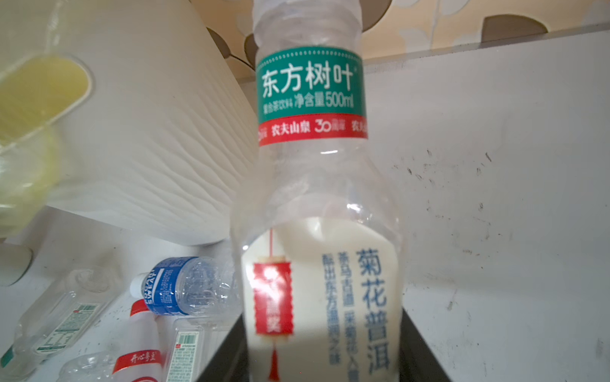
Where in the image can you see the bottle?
(320, 225)

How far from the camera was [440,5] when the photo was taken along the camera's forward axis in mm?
366

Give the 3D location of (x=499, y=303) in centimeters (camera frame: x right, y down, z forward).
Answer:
(19.7, 10.5, 25.3)

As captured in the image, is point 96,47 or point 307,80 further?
point 96,47

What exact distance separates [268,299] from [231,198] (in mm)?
282

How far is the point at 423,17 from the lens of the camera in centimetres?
38.4

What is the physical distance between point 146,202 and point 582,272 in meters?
0.435

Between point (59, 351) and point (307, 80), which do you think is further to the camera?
point (59, 351)

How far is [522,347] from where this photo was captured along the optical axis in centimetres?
23.5

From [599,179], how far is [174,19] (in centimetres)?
45.9

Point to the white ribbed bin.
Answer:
[147,126]

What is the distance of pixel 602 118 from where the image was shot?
287 millimetres

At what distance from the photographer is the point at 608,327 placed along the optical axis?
0.220 meters

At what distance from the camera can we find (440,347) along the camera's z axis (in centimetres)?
25.6

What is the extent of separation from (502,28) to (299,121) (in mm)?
489

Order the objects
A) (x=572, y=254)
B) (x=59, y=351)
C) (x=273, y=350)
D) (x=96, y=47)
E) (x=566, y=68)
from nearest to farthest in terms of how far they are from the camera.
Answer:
1. (x=273, y=350)
2. (x=96, y=47)
3. (x=572, y=254)
4. (x=566, y=68)
5. (x=59, y=351)

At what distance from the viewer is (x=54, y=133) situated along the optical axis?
0.177 meters

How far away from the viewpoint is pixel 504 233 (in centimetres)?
27.6

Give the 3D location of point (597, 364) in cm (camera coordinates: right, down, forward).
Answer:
(25.2, 13.9, 21.4)
